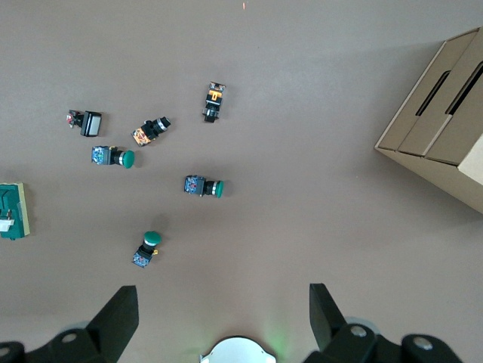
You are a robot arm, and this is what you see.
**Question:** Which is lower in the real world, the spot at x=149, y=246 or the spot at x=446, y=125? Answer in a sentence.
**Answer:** The spot at x=149, y=246 is lower.

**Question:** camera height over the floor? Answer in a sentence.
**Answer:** It's 619 millimeters up.

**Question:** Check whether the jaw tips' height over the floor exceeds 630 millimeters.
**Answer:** no

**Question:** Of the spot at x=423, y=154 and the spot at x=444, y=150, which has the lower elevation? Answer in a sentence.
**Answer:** It's the spot at x=423, y=154.

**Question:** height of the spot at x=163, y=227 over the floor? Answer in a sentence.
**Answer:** It's 0 millimeters up.

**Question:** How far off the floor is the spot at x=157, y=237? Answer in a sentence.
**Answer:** It's 17 millimeters up.

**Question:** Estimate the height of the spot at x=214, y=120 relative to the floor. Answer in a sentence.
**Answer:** Its height is 19 millimeters.

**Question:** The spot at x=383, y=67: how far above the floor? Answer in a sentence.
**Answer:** It's 0 millimeters up.

